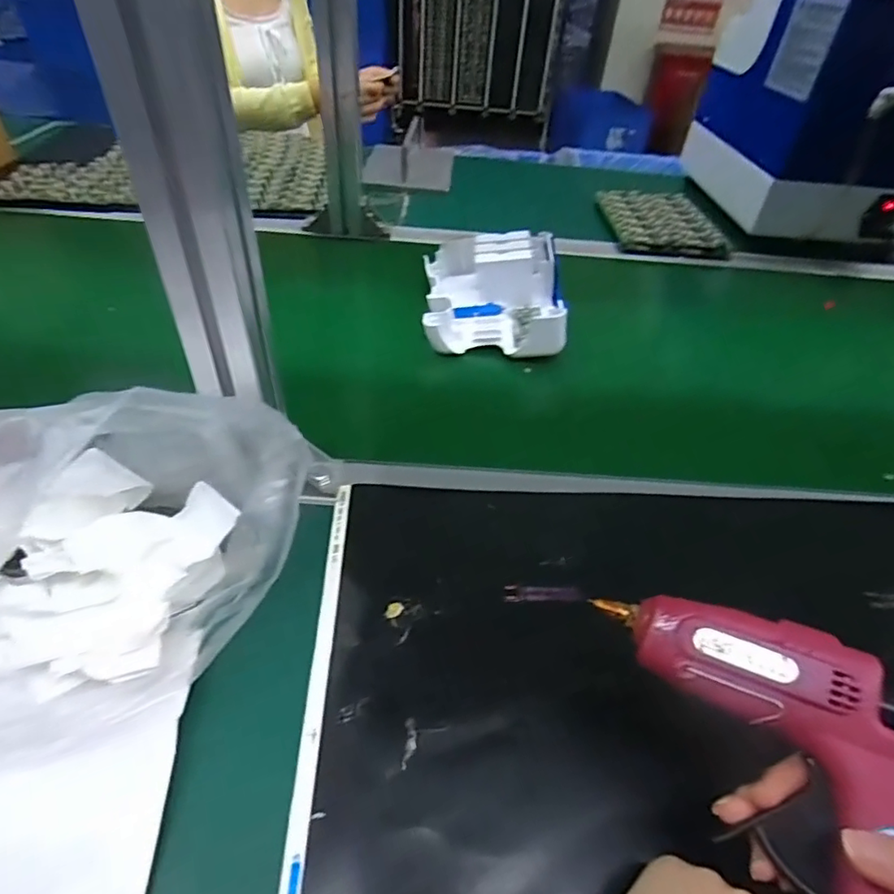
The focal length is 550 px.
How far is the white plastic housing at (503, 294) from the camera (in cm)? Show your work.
Opposite edges: (422, 316), (568, 316)
True span ≈ 15.2 cm
Span in pixels = 568 - 422 = 146 px
Distance = focal length * true span / span in pixels = 550 * 15.2 / 146 = 57.3 cm
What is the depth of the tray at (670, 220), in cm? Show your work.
Opposite edges: (595, 195), (729, 254)
True span ≈ 20.9 cm
Span in pixels = sqrt((729 - 595)^2 + (254 - 195)^2) = 146 px
Distance = focal length * true span / span in pixels = 550 * 20.9 / 146 = 78.7 cm
